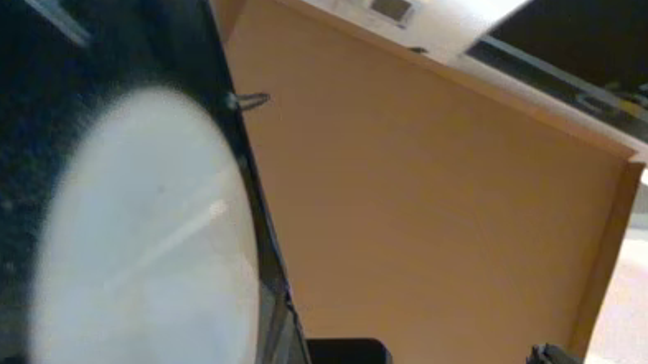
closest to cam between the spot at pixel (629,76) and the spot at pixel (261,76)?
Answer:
spot at pixel (629,76)
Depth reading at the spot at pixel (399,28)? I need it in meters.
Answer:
0.920
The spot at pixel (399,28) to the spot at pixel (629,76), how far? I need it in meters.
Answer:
0.379
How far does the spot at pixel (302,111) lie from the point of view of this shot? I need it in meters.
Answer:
0.946
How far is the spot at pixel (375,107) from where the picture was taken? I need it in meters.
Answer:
0.965
